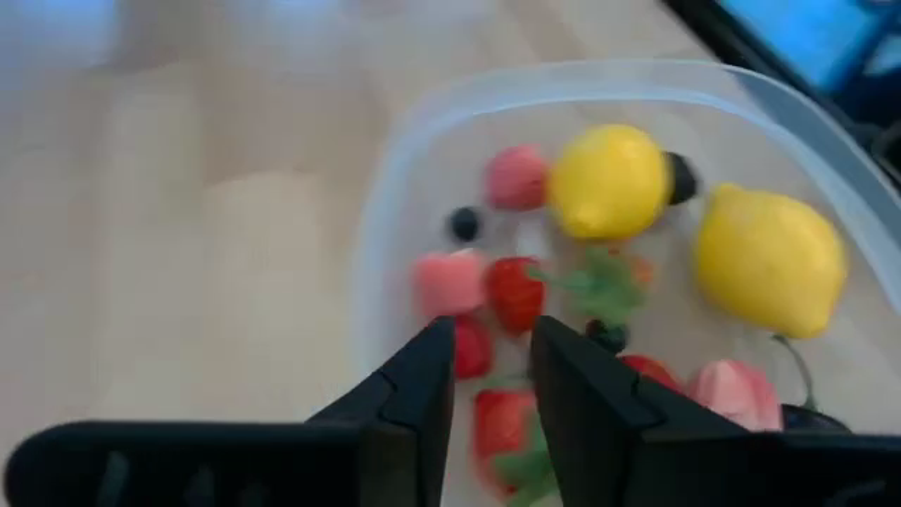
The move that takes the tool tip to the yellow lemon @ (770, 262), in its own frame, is 9 centimetres right, 0 centimetres up and 4 centimetres forward.
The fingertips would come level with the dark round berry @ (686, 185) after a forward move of 9 centimetres.
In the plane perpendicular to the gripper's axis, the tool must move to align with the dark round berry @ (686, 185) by 9 centimetres right and 2 centimetres up.
